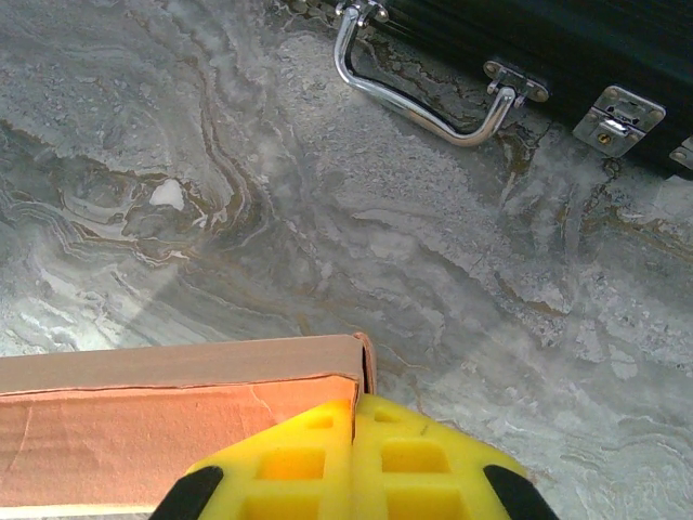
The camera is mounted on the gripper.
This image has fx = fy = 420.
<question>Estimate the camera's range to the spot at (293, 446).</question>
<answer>7.1 cm</answer>
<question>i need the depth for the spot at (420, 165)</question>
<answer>23.5 cm</answer>
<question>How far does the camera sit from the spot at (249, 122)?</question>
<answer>25.2 cm</answer>
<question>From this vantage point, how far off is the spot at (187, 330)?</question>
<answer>22.5 cm</answer>
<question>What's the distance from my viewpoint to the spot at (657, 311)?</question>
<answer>20.5 cm</answer>
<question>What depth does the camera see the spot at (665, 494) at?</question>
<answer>18.6 cm</answer>
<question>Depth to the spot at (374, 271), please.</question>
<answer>22.3 cm</answer>
